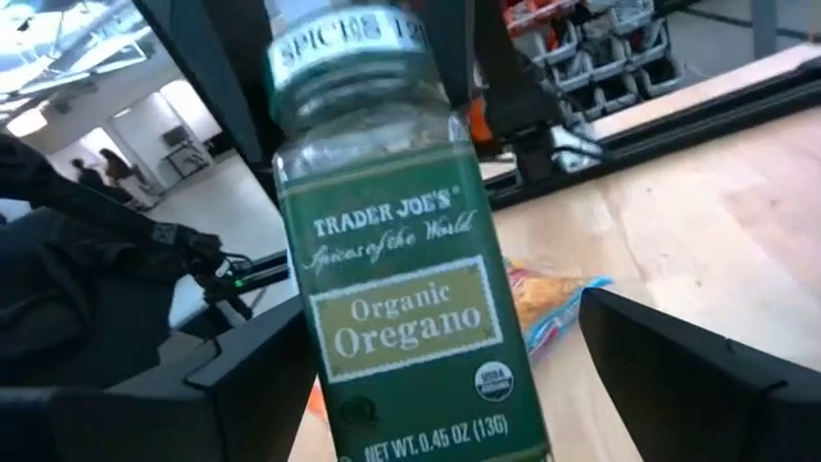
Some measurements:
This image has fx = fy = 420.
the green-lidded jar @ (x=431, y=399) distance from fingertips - 3.5 centimetres
